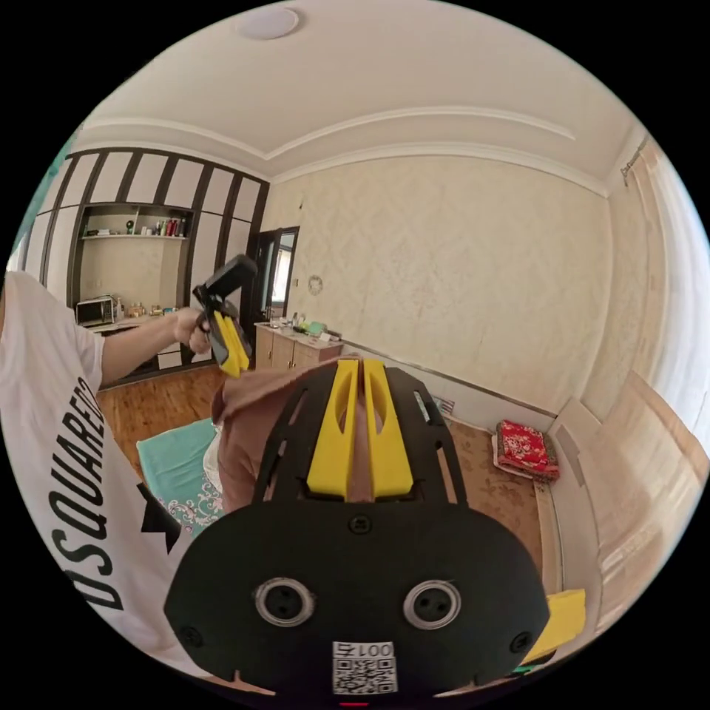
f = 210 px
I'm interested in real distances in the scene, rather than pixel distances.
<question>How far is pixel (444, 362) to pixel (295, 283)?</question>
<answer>2.33 metres</answer>
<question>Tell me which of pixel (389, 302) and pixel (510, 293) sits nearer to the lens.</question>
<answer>pixel (510, 293)</answer>
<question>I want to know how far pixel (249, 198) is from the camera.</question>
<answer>2.62 metres</answer>
